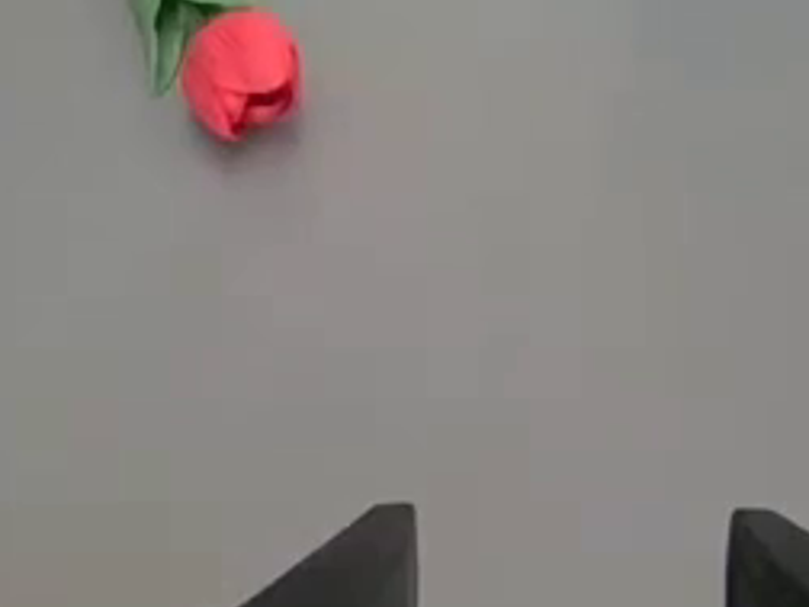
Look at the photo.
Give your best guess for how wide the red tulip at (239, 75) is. roughly 1.5 inches
